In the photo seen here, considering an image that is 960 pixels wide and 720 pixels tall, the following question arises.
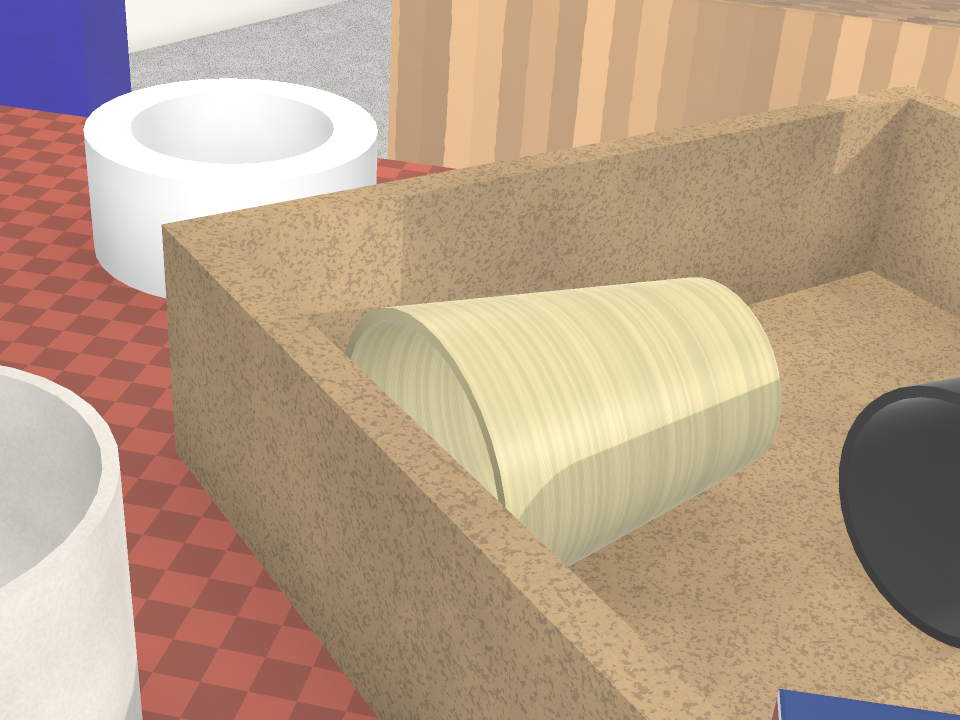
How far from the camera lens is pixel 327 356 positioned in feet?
1.008

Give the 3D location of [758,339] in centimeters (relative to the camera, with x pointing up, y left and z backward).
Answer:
(0.5, -7.3, -35.0)

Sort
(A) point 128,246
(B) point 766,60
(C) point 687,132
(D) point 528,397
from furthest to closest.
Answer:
(B) point 766,60 → (A) point 128,246 → (C) point 687,132 → (D) point 528,397

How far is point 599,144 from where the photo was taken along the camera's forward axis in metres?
0.436

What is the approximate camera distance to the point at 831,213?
1.650ft

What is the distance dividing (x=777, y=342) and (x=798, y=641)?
0.524 feet

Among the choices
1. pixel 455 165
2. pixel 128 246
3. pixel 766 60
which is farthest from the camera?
pixel 455 165

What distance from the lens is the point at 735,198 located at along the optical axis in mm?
469

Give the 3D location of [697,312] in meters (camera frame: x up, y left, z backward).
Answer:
(0.012, -0.056, -0.345)

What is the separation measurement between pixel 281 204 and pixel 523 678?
0.590ft

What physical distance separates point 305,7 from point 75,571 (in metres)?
3.907

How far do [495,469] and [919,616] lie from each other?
13.0 centimetres

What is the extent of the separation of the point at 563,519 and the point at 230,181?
0.683 ft

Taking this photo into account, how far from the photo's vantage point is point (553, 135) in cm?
179.6

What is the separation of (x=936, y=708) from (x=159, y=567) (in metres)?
0.201

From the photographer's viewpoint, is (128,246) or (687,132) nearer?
(687,132)

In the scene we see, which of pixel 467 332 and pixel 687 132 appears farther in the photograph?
pixel 687 132

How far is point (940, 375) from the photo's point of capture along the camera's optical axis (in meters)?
0.464

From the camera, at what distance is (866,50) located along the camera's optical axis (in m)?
1.657

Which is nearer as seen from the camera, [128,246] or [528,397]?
[528,397]

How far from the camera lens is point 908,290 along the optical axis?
20.46 inches

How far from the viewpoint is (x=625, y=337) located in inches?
12.90

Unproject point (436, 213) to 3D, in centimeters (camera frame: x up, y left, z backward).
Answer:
(4.4, 1.3, -39.8)
